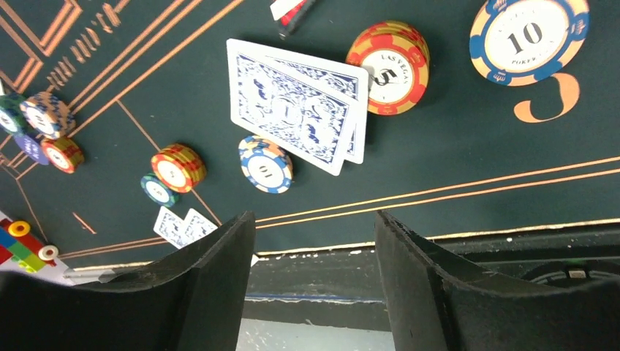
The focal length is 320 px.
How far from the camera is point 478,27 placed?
0.13m

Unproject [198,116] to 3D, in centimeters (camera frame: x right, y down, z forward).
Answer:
(-8.9, -4.8, 24.0)

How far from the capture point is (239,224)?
0.12 metres

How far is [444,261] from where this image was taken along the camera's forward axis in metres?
0.09

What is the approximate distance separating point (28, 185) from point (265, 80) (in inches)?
18.86

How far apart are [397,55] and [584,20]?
0.222ft

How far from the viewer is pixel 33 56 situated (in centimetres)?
27.1

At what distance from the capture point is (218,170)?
0.27 metres

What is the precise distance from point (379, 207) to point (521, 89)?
0.371ft

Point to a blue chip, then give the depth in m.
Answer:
[267,167], 0.227 m

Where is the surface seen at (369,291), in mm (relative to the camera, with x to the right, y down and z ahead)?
(49, 102, 289)

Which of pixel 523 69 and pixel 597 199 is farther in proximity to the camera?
pixel 597 199

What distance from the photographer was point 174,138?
267 millimetres

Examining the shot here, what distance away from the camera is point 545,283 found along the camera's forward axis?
0.19 meters

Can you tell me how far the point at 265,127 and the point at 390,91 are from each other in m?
0.09

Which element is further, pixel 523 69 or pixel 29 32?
pixel 29 32

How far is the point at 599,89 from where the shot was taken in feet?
0.45

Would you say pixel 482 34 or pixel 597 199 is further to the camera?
pixel 597 199

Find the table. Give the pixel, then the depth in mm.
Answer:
(468, 131), 169 mm
